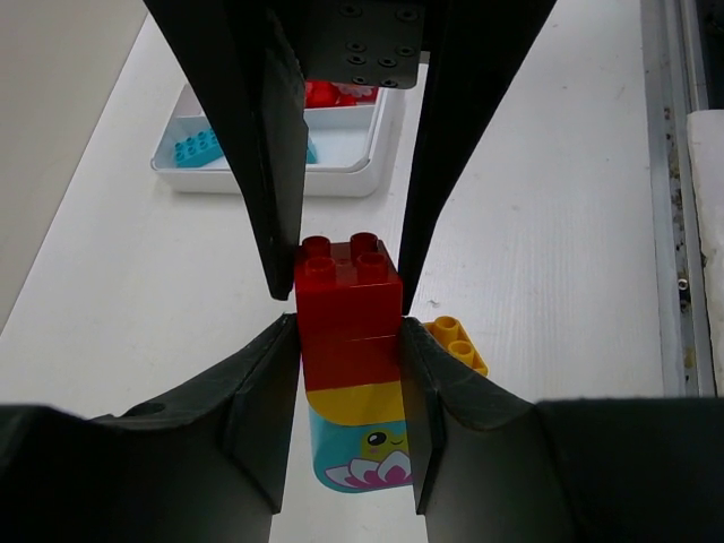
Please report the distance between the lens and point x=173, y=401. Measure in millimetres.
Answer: 79 millimeters
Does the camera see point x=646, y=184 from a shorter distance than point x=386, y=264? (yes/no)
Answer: no
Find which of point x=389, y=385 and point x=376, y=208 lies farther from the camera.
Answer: point x=376, y=208
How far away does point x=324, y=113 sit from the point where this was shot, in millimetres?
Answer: 481 millimeters
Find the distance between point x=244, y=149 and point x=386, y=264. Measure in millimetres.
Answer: 53 millimeters
